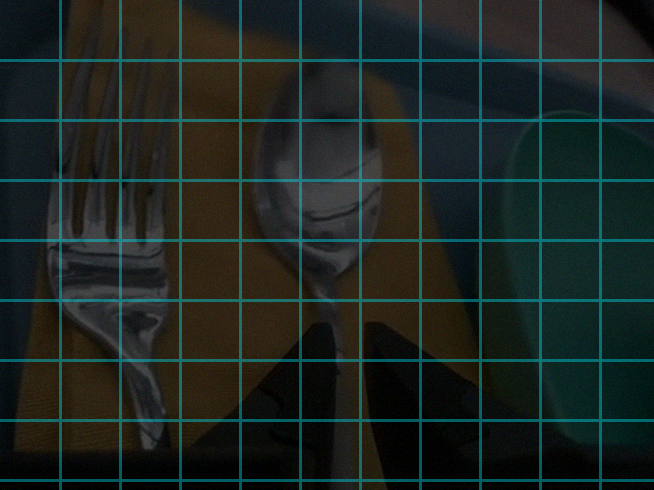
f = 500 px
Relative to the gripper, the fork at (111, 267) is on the left.
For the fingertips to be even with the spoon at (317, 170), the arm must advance 4 centimeters.
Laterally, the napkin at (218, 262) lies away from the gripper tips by 3 centimeters to the left.
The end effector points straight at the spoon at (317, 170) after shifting 0 centimeters to the left and 3 centimeters up.
